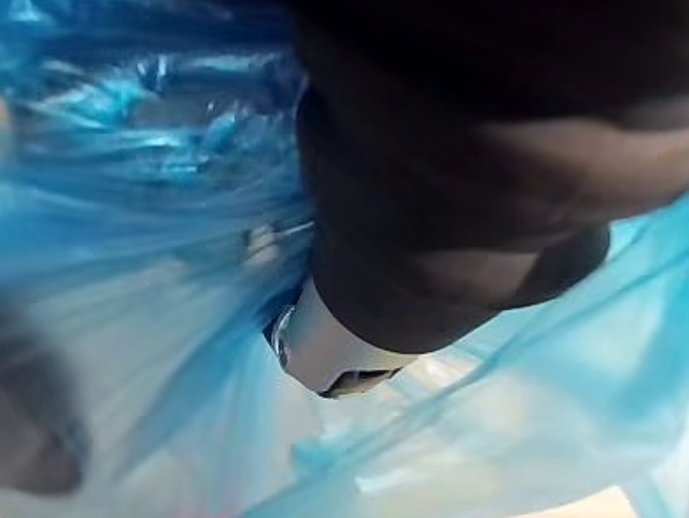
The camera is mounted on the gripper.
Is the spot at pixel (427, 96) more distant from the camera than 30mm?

yes

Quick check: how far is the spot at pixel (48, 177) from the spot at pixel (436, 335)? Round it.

10cm

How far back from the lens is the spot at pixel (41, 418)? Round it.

16cm

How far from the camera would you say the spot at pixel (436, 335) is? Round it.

10cm

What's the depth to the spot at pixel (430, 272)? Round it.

9cm

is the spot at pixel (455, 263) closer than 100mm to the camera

yes

